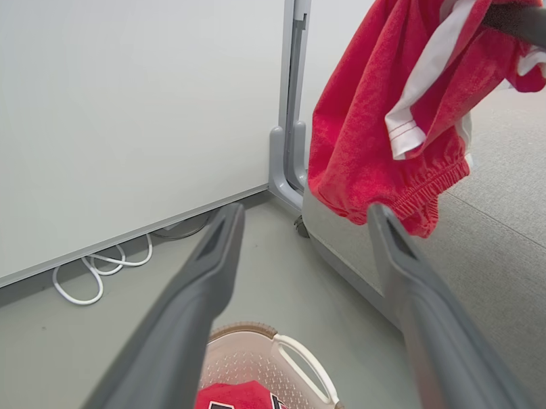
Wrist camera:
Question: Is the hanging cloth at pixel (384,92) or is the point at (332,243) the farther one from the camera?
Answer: The point at (332,243), by depth.

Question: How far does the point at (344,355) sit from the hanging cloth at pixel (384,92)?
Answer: 52.8 centimeters or so.

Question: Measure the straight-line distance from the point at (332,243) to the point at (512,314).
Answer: Just about 32.2 centimeters.

